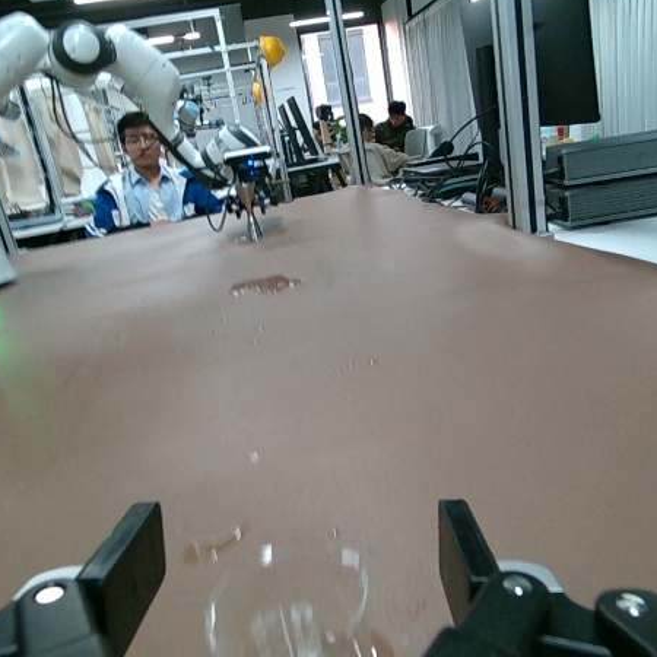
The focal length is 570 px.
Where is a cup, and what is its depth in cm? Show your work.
Pixel: (292, 599)
Edge pixels: (209, 599), (365, 599)
Size in pixels = 365 - 209 = 156 px
Physical size: about 7.2 cm
Depth = focal length * physical size / size in pixels = 570 * 7.2 / 156 = 26.3 cm
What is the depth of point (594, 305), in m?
0.519
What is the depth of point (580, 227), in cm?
88.3
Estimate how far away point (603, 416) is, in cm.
34.5
